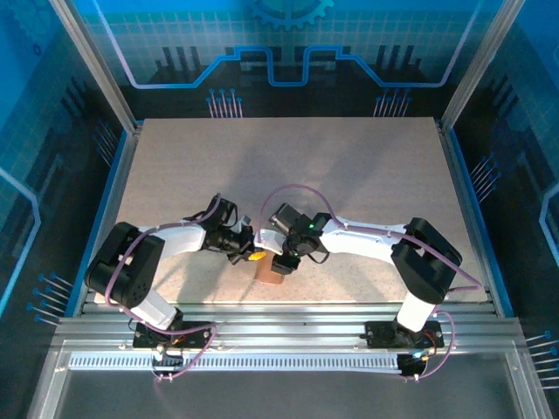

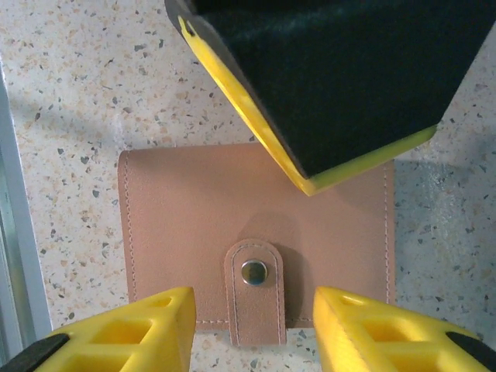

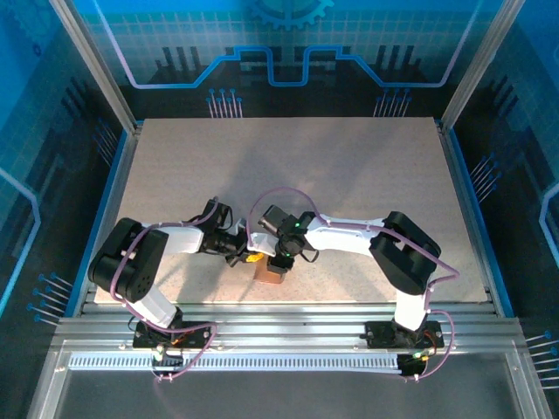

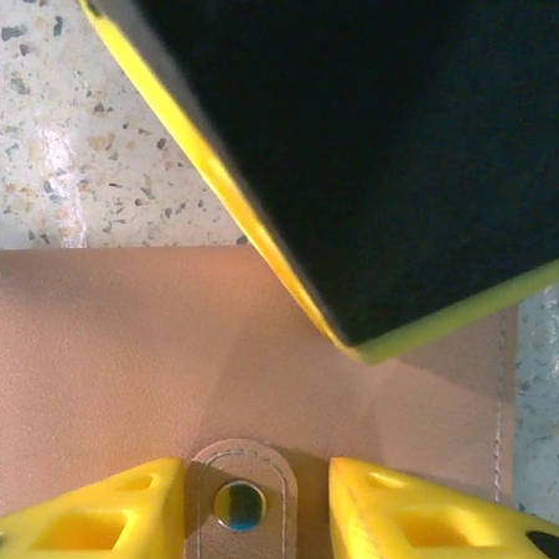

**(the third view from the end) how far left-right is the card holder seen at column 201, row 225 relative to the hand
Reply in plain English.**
It comes to 0.020 m to the left.

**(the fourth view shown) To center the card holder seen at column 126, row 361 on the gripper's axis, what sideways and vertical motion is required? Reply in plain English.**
Move 0.025 m to the left and 0.022 m up.

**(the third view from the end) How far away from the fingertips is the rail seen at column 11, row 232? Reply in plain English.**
Around 0.126 m, I'd say.

